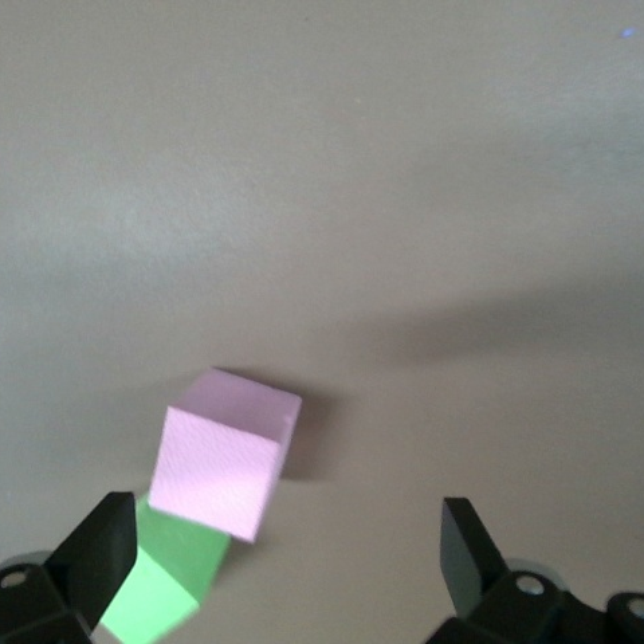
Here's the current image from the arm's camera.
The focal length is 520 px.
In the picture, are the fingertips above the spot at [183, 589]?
yes
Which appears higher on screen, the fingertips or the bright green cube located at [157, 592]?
the fingertips
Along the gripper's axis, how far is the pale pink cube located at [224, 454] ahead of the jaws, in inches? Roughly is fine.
around 4 inches
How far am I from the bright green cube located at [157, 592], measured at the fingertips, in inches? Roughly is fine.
around 7 inches
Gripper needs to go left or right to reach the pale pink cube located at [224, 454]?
left
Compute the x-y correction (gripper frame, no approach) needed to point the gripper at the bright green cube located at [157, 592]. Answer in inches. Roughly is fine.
left 3 inches, down 4 inches
